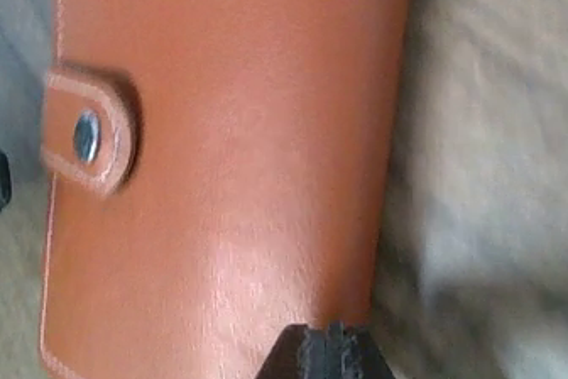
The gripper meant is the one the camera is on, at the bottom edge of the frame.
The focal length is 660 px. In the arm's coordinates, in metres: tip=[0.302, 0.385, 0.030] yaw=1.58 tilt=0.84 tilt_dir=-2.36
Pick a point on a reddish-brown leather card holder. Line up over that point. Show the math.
Reddish-brown leather card holder: at (234, 7)
Going straight down, the gripper lands at: (377, 349)
Gap right in the image ≈ -0.014 m
Gap up in the image ≈ 0.054 m
Image right, in the arm's axes = (cos(yaw), sin(yaw)) = (cos(1.58), sin(1.58)) = (-0.009, 1.000)
Image up, in the arm's axes = (-sin(yaw), cos(yaw)) = (-1.000, -0.009)
Move = gap right · image right + gap up · image up = -0.014 · (-0.009, 1.000) + 0.054 · (-1.000, -0.009) = (-0.054, -0.014) m
Target = tip + move = (0.302, 0.385) + (-0.054, -0.014) = (0.248, 0.371) m
Length of the move = √((-0.054)² + (-0.014)²) = 0.056 m
Lined up already (within 0.02 m)? 0.056 ≥ 0.02, so no
